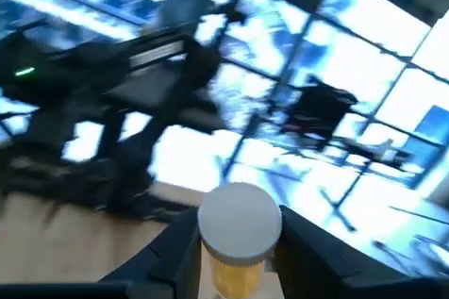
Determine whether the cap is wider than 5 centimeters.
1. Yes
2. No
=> 2.
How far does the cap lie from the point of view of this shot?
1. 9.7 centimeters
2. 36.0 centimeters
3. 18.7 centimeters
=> 1.
